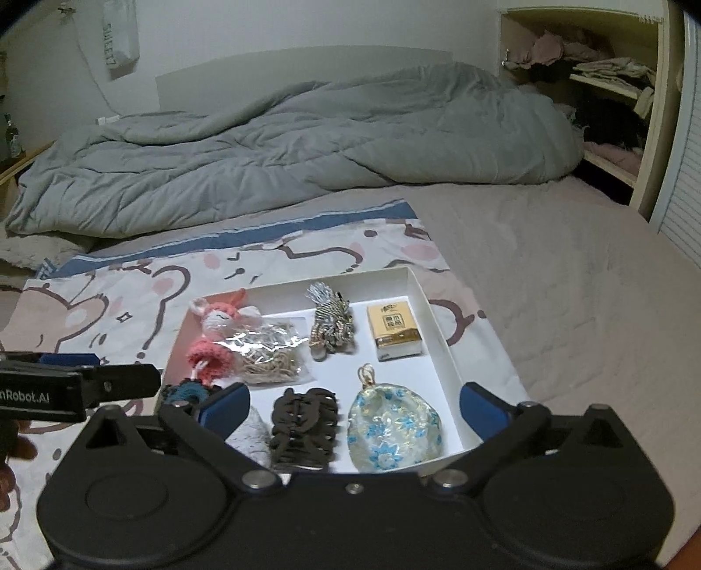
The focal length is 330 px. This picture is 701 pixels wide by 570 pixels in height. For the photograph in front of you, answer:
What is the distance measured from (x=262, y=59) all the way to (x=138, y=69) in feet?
1.66

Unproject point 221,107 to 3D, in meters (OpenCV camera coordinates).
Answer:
(-0.508, -0.730, 0.970)

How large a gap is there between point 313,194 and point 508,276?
1.594 ft

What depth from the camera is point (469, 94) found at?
0.89 metres

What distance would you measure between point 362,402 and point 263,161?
668mm

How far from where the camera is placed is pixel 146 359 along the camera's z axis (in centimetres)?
39.1

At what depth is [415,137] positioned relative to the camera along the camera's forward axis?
0.78m

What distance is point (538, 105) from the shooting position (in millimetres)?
770

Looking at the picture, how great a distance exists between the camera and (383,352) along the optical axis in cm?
37.2

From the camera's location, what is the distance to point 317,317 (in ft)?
1.33

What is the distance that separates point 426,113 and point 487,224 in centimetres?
48.0

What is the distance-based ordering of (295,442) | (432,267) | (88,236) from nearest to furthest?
1. (295,442)
2. (432,267)
3. (88,236)

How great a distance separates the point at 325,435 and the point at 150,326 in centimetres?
34.1

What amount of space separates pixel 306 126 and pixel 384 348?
73.8cm

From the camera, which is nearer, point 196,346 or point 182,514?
point 182,514

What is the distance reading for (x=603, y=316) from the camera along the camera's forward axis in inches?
16.61

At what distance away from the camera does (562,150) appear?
766mm

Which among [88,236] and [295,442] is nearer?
[295,442]

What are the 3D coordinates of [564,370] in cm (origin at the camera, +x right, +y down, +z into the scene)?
(27.1, 8.7, 36.3)

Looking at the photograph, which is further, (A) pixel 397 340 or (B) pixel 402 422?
(A) pixel 397 340

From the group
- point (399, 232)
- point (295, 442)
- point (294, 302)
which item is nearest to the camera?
point (295, 442)

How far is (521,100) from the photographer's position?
803mm

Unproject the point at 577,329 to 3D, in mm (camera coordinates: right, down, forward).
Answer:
(331, 36, 412)
